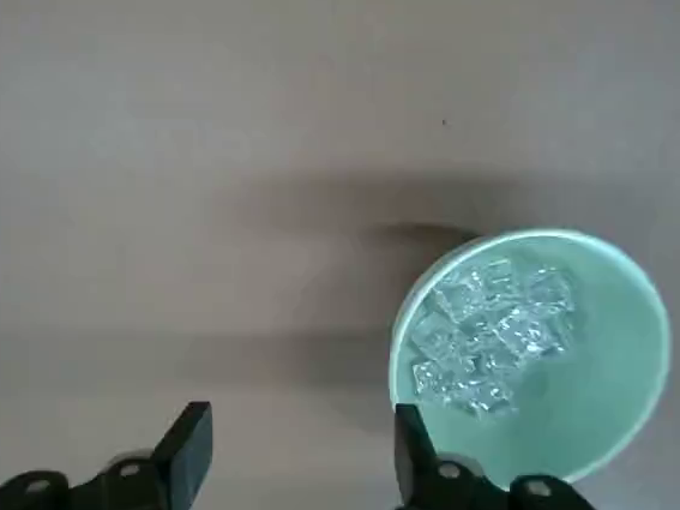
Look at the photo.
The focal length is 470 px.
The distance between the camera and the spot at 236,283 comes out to 23.6 cm.
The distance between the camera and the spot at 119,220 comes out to 22.7 cm.
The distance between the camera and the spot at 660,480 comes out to 27.3 cm.
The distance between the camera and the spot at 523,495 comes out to 9.5 cm.
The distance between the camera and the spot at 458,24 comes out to 22.0 cm.
